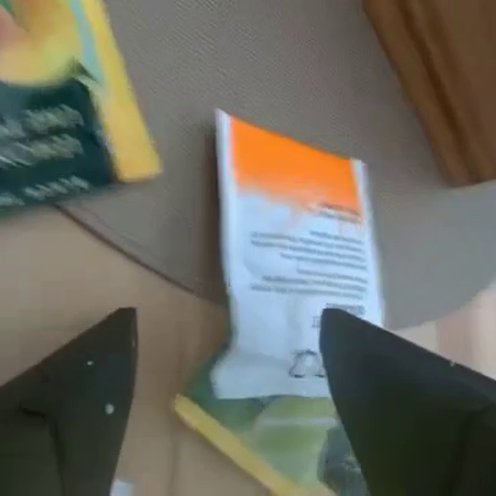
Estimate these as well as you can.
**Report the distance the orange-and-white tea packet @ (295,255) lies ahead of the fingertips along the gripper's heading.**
0.03 meters

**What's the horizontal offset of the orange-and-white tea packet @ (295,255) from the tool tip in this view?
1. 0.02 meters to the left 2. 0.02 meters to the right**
2

